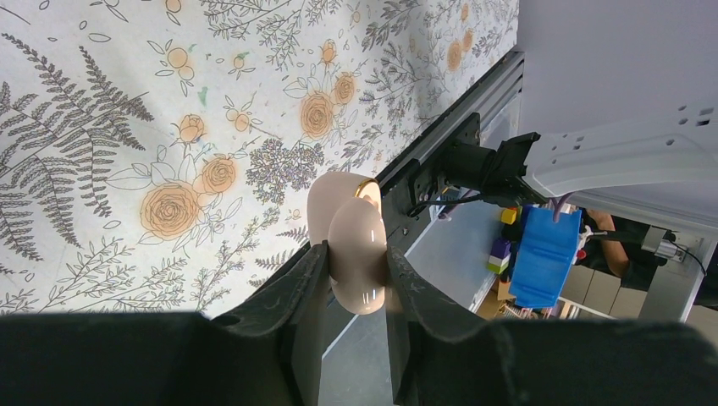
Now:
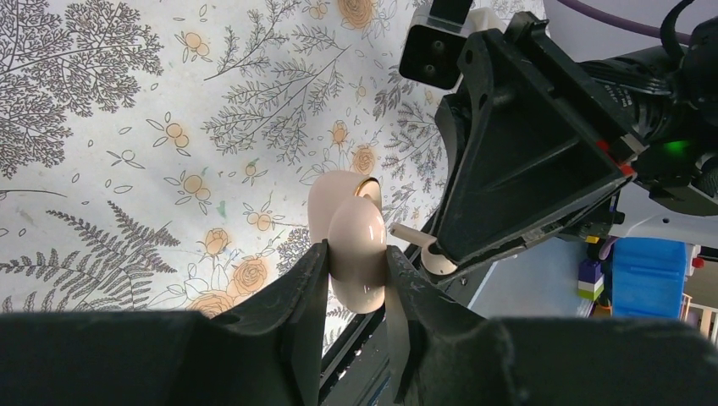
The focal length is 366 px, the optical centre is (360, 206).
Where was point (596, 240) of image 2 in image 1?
[512, 221]
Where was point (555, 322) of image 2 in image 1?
on the gripper
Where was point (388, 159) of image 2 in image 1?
[365, 94]
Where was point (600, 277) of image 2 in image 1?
[508, 254]
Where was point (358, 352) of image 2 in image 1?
hidden
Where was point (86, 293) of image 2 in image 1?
[40, 146]
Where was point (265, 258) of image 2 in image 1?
[236, 160]
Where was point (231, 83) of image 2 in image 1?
out of view
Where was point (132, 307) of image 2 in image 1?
[90, 177]
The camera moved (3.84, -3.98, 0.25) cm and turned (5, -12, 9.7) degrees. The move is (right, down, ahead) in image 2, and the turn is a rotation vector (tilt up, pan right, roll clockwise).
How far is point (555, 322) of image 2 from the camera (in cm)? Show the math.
Same point in image 1: it moves with the camera, so can't triangulate
Estimated depth: about 3.4 cm
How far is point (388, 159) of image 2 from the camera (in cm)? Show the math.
Same point in image 1: (365, 94)
Lens distortion: small
Without the rotation = (365, 94) rotated by (-5, 12, -9.7) degrees = (425, 121)
Shift in y = 121 - 159 = -38 px
Pixels from centre = 121 - 206 = -85 px
Depth = (focal length * move down - pixels from centre * move ahead) / shift = (366 * (-3.98) - (-85) * 0.25) / (-38) = (-1456.68 - (-21.25)) / (-38) = -1435.43 / (-38) = 37.8 cm
